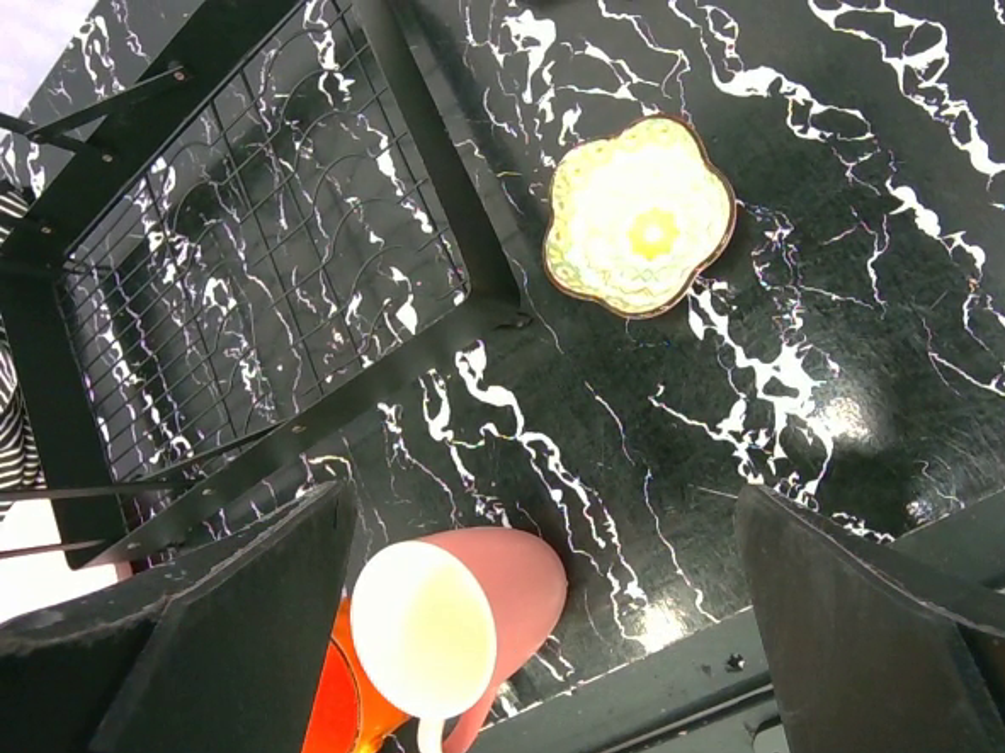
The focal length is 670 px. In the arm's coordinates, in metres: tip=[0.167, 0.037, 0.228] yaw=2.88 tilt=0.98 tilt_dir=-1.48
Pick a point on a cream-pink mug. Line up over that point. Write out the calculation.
Cream-pink mug: at (454, 607)
Spot straight below the gripper: (745, 461)
Gap right in the image ≈ -0.117 m
Gap up in the image ≈ -0.066 m
Image right, in the arm's axes = (cos(yaw), sin(yaw)) = (cos(2.88), sin(2.88)) = (-0.966, 0.259)
Image up, in the arm's axes = (-sin(yaw), cos(yaw)) = (-0.259, -0.966)
Move = gap right * image right + gap up * image up = -0.117 * (-0.966, 0.259) + (-0.066) * (-0.259, -0.966) = (0.130, 0.033) m
New position = tip + move = (0.167, 0.037) + (0.130, 0.033) = (0.297, 0.070) m
Length of the move = sqrt(0.130^2 + 0.033^2) = 0.134 m
Lined up already (within 0.02 m)? 0.134 >= 0.02, so no
